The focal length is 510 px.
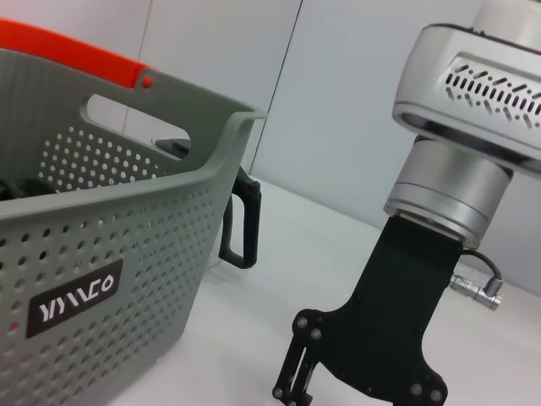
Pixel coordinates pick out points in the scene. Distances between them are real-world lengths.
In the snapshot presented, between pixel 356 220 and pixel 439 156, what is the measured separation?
657 mm

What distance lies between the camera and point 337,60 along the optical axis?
932 mm

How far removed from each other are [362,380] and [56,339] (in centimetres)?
16.7

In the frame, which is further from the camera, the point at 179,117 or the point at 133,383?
the point at 179,117

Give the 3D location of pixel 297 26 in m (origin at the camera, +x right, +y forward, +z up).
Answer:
(0.059, 0.956, 0.333)

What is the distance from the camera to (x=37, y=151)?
0.47 metres

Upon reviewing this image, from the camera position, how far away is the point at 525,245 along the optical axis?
84.6 cm

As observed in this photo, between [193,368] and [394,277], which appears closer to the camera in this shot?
[394,277]

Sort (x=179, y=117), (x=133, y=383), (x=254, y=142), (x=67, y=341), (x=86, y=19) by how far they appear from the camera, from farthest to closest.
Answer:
(x=254, y=142)
(x=86, y=19)
(x=179, y=117)
(x=133, y=383)
(x=67, y=341)

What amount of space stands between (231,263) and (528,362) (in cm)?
35.7

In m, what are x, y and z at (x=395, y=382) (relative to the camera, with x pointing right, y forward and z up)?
(0.073, 0.292, -0.099)

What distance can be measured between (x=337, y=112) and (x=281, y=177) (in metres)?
0.17

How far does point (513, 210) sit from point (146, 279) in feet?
2.38

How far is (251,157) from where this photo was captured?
103.3 centimetres

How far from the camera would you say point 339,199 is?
0.97 m

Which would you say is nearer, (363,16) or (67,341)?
(67,341)

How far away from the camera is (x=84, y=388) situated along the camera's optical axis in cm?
28.2

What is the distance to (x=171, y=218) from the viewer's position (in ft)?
0.97

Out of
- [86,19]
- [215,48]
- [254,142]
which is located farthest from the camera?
[254,142]

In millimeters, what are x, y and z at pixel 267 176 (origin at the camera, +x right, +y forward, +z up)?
(5, 1023, 60)

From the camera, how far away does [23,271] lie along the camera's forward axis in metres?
0.21

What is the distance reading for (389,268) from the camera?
0.969ft

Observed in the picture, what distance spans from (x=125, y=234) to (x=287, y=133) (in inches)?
29.80
